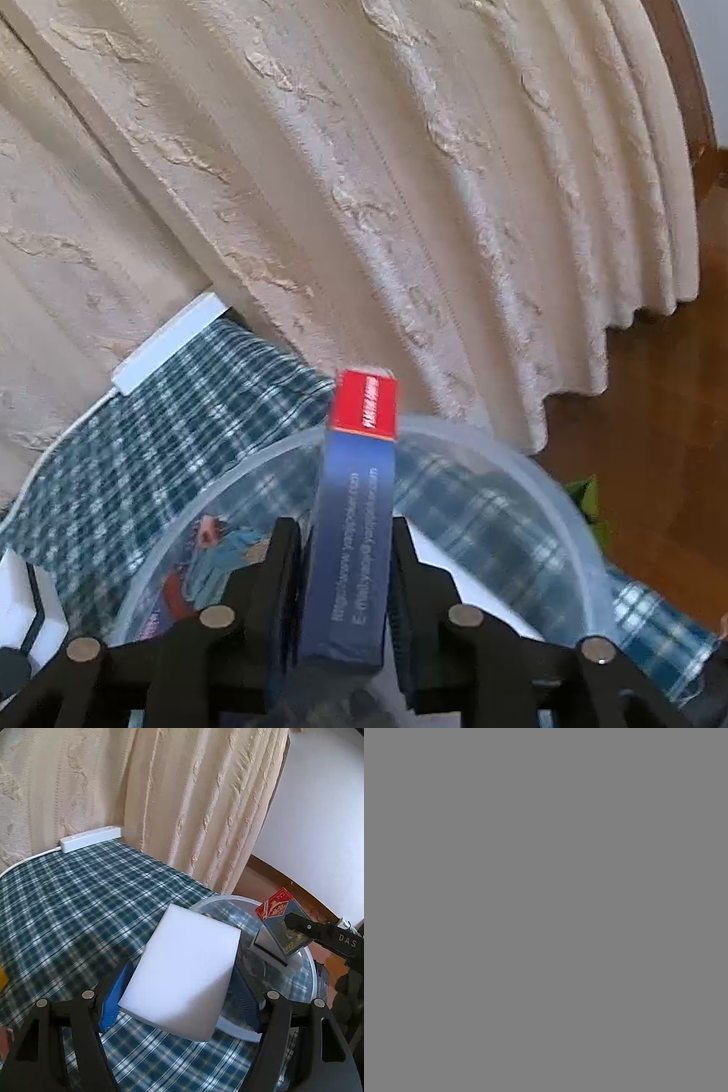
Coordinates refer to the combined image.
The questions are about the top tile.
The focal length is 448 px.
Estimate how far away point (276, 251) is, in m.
0.526
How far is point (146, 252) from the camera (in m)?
0.490
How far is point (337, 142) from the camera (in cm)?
49.2
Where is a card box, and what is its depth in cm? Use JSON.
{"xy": [355, 524], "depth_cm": 10.1}
